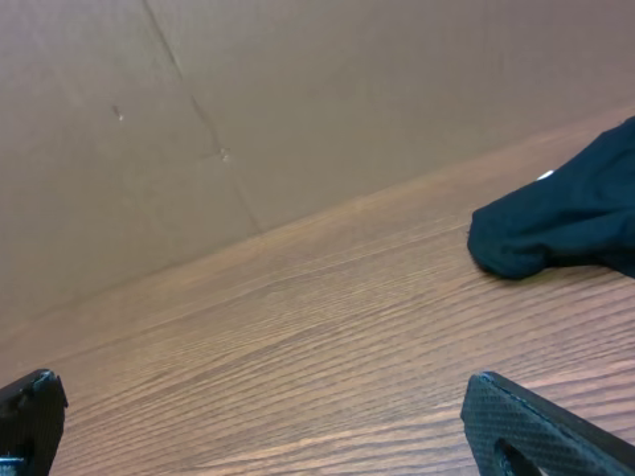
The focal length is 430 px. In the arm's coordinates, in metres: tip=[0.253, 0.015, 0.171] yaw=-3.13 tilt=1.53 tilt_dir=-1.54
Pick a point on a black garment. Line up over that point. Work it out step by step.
Black garment: at (603, 213)
Spot straight below the gripper: below the image
Offset right in the image ≈ 0.226 m
Offset up in the image ≈ 0.248 m
Image right, in the arm's axes = (cos(yaw), sin(yaw)) = (cos(-3.13), sin(-3.13)) = (-1.000, -0.012)
Image up, in the arm's axes = (-sin(yaw), cos(yaw)) = (0.012, -1.000)
Move = offset right × image right + offset up × image up = 0.226 × (-1.000, -0.012) + 0.248 × (0.012, -1.000) = (-0.223, -0.251) m
Goal = tip + move = (0.253, 0.015) + (-0.223, -0.251) = (0.030, -0.236) m
Length of the move = √((-0.223)² + (-0.251)²) = 0.336 m
Lined up before the move (within 0.02 m)? 0.336 ≥ 0.02, so no
